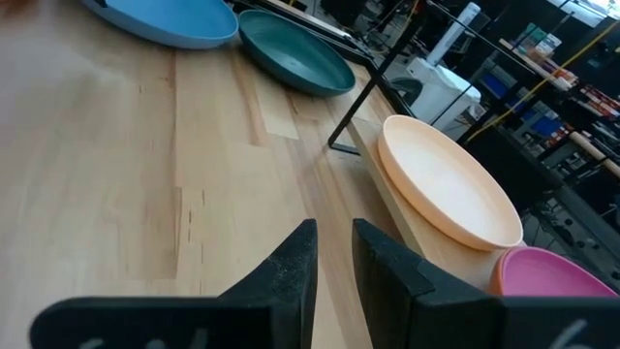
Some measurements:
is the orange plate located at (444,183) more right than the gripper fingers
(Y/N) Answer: Y.
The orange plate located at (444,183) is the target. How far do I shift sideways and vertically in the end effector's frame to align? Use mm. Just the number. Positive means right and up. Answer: [139, -74]
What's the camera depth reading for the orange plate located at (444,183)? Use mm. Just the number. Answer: 348
